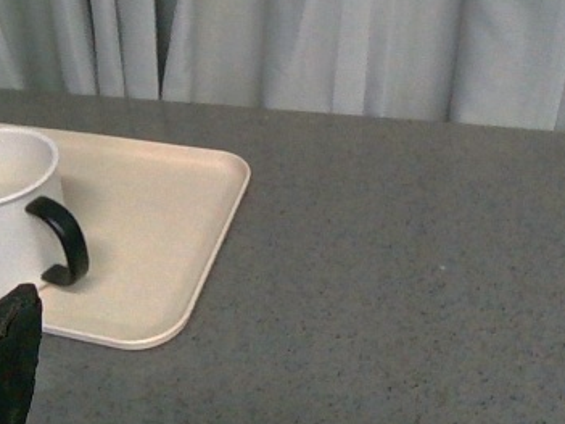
[request] Is the point at column 428, row 187 located more distant from the camera compared to the point at column 195, row 87?
[reply] nope
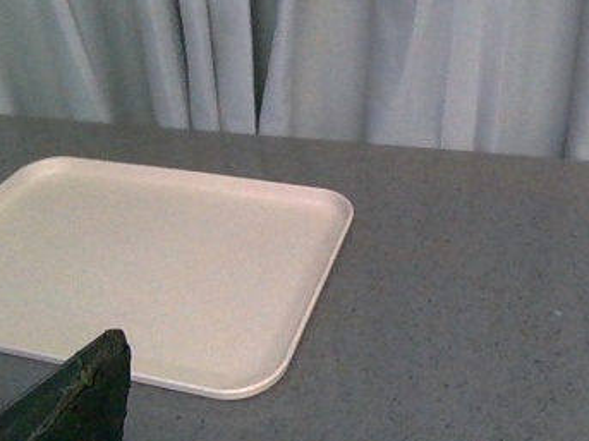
[request] Is the point at column 227, row 373 located more distant from the camera compared to the point at column 48, row 253?
[reply] nope
